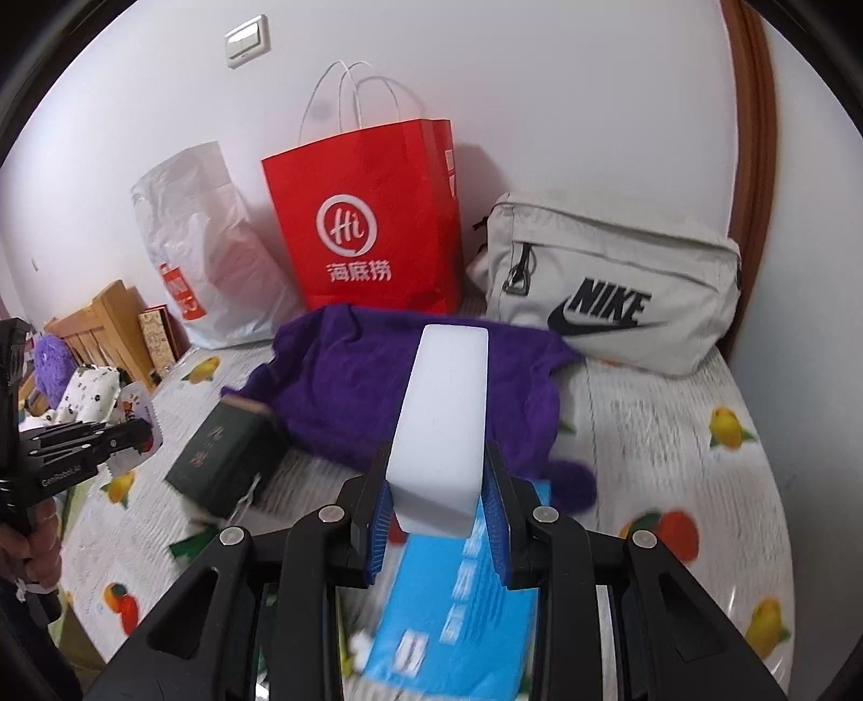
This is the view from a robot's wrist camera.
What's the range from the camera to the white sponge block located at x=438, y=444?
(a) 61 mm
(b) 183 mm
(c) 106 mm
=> (c) 106 mm
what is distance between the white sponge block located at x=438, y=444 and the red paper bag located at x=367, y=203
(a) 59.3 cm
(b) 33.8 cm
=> (b) 33.8 cm
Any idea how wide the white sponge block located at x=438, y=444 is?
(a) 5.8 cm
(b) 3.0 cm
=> (b) 3.0 cm
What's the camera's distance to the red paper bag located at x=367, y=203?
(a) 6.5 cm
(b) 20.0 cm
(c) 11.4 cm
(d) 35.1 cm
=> (d) 35.1 cm
